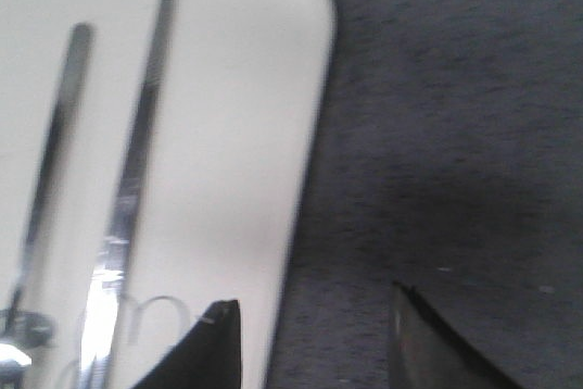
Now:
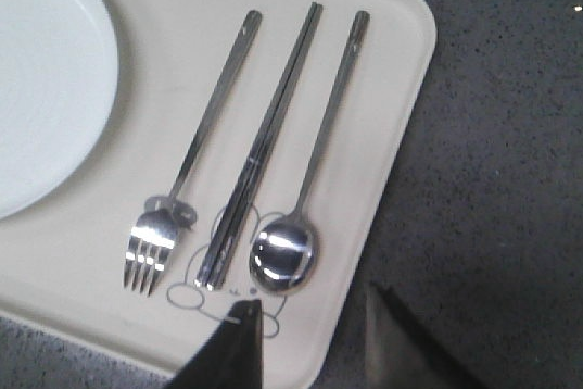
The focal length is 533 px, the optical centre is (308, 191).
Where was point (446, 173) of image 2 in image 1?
[367, 196]
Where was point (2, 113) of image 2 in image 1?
out of view
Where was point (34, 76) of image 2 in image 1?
out of view
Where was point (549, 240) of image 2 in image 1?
[504, 252]
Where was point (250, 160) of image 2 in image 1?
[111, 239]
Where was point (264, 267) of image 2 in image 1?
hidden
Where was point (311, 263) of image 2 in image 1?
hidden
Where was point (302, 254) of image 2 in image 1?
hidden
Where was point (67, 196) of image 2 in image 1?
out of view
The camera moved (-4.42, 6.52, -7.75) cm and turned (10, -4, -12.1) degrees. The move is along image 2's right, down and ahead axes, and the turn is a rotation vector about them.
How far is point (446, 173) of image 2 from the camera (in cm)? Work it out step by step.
Match in image 1: (367, 196)
Lens distortion: small
Corrected for the turn = (367, 196) rotated by (-10, 4, 12.1) degrees = (394, 307)
Parallax in y = 307 - 173 = 134 px
Pixels from centre = 307 - 191 = 116 px
Depth = (focal length * move down - pixels from centre * move ahead) / parallax = (533 * 6.52 - 116 * (-7.75)) / 134 = (3475.16 - (-899)) / 134 = 4374.16 / 134 = 32.6 cm
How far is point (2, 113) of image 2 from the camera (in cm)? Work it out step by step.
Match in image 1: out of view, so can't triangulate
Depth ~ 32.0 cm
